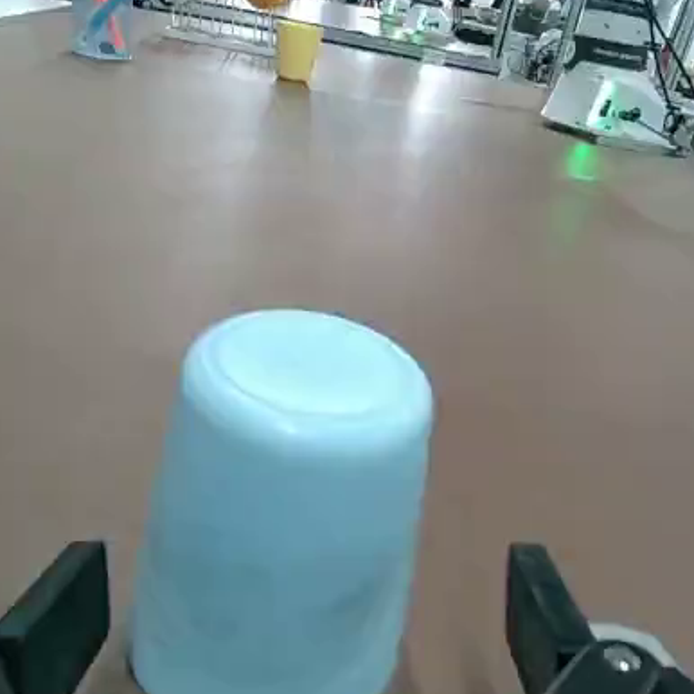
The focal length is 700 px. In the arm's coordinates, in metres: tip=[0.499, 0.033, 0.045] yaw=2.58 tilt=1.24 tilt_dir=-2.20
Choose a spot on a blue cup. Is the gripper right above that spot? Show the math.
Blue cup: pixel (283, 524)
Where the gripper would land: (311, 554)
Error right in the picture ≈ -0.008 m
Error up in the picture ≈ -0.008 m, ignoring height (the point only appears above the landing spot because of the viewpoint)
Picture right, in the arm's axes = (cos(yaw), sin(yaw)) = (cos(2.58), sin(2.58)) = (-0.846, 0.533)
Picture up, in the arm's axes = (-sin(yaw), cos(yaw)) = (-0.533, -0.846)
Move = error right × picture right + error up × picture up = -0.008 × (-0.846, 0.533) + (-0.008) × (-0.533, -0.846) = (0.011, 0.003) m
Target = tip + move = (0.499, 0.033) + (0.011, 0.003) = (0.510, 0.036) m
Length of the move = √(0.011² + 0.003²) = 0.011 m
Lined up (within 0.02 m)? 0.011 < 0.02, so yes
